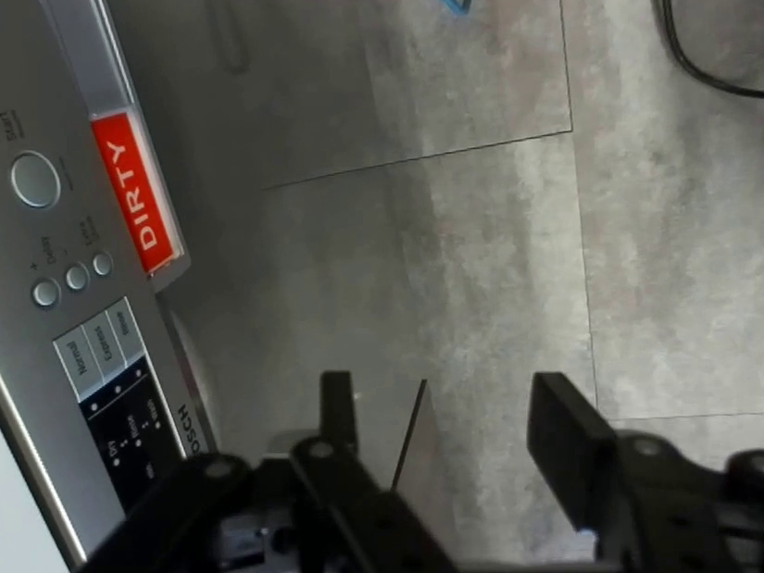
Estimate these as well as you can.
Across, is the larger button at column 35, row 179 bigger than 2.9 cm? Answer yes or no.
no
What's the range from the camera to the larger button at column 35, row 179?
0.265 m
